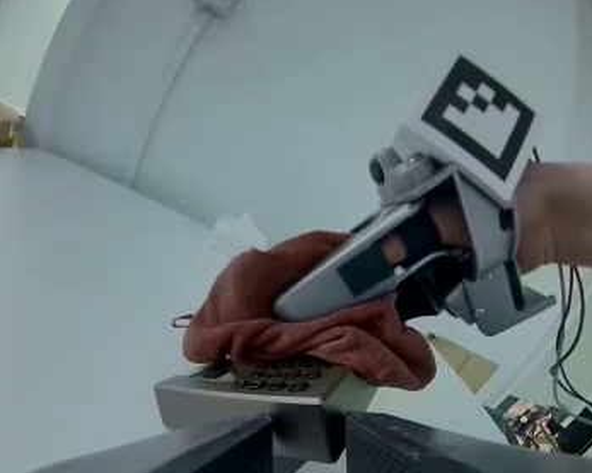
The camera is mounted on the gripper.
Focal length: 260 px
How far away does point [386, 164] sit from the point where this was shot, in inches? 6.7 in
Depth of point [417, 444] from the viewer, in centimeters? 6.6 cm
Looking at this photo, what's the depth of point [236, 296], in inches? 6.0 in
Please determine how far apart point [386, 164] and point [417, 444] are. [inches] 6.3 in
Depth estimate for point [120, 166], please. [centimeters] 58.6 cm
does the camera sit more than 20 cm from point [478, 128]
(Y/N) N
